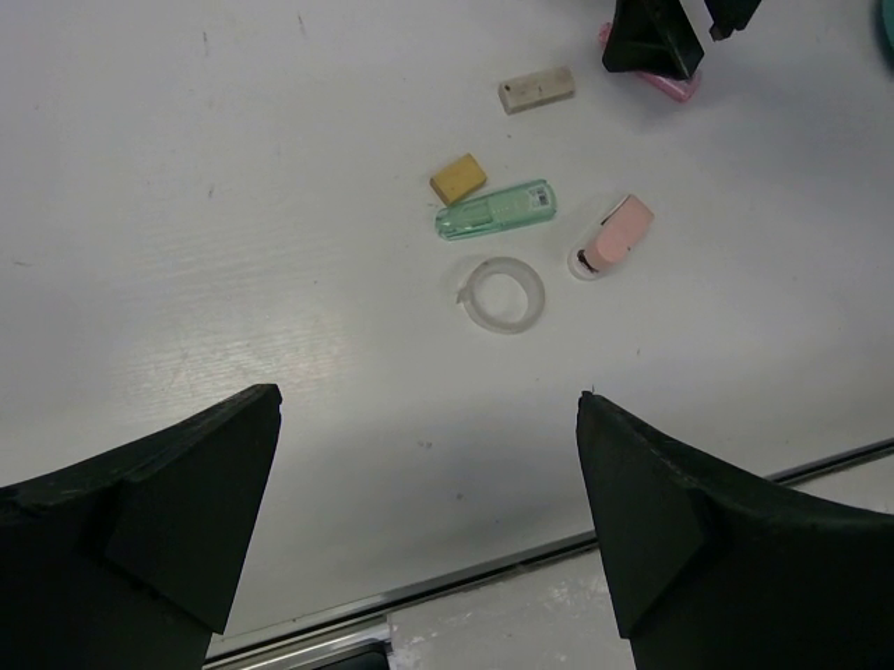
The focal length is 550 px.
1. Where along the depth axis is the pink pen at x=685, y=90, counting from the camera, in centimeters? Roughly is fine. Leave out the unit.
41
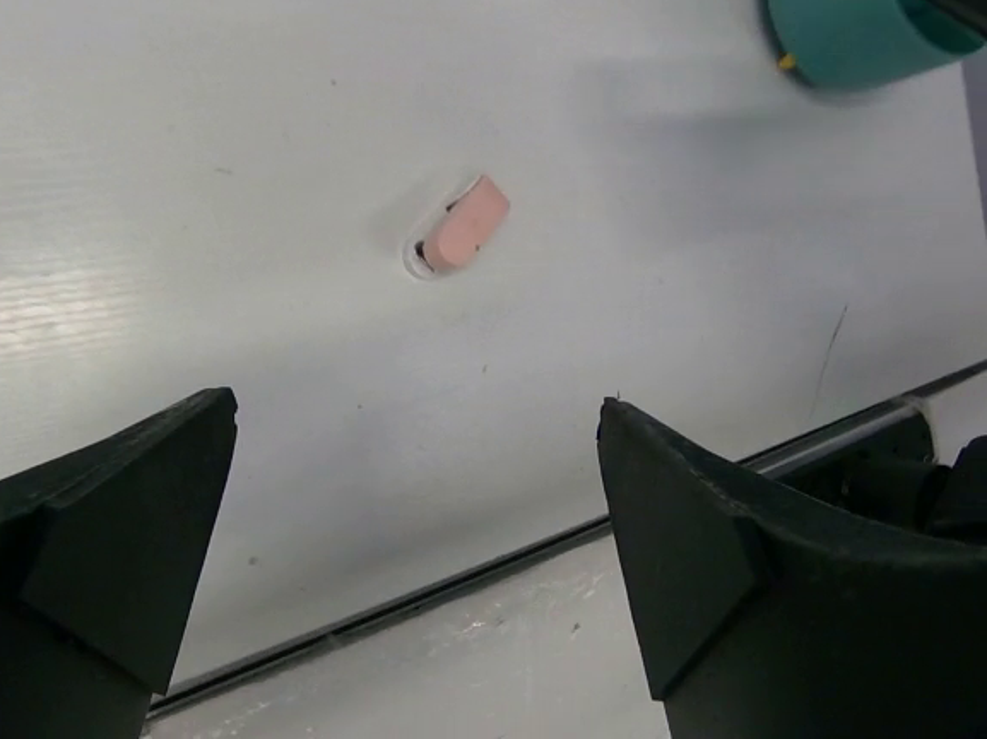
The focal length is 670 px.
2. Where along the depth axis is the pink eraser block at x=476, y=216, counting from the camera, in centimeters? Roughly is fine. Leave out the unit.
35
